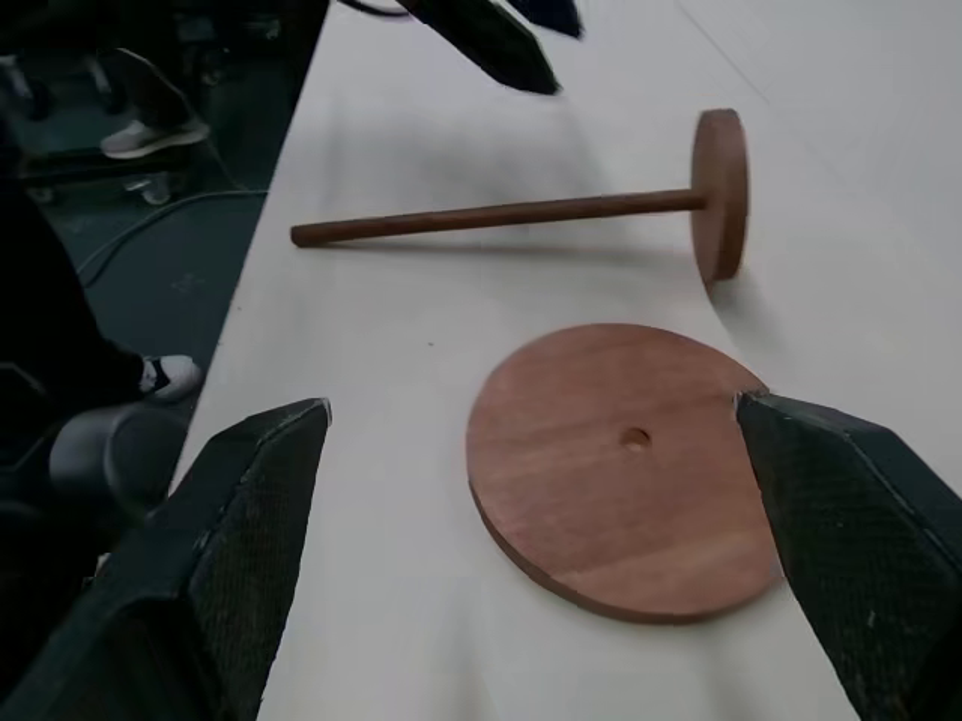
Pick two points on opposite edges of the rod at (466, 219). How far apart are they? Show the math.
Real size ≈ 22.7 cm
Opposite edges: (292, 236), (703, 197)
Size in the image = √((703 − 292)² + (236 − 197)²) = 413 px
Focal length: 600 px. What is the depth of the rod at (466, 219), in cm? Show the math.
Distance = focal length × real size ÷ size in the image = 600 × 22.7 ÷ 413 = 33.0 cm
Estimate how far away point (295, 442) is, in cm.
8.5
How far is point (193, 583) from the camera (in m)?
0.06
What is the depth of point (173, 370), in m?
1.14
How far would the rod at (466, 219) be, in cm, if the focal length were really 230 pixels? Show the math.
Distance = focal length × real size ÷ size in the image = 230 × 22.7 ÷ 413 = 12.6 cm
